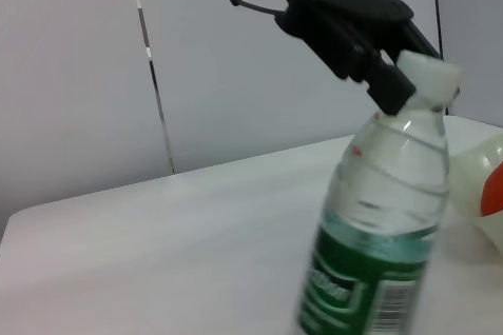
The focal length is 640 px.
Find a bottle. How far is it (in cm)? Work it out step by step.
Position in the image: (388, 190)
Edge pixels: (323, 205), (433, 236)
Apparent size = √((433 - 323)² + (236 - 205)²) = 114 px
True size ≈ 5.7 cm
Depth = focal length · true size / apparent size = 640 · 5.7 / 114 = 32.0 cm
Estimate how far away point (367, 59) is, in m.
0.313
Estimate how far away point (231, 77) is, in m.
0.852
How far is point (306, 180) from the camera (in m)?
0.731
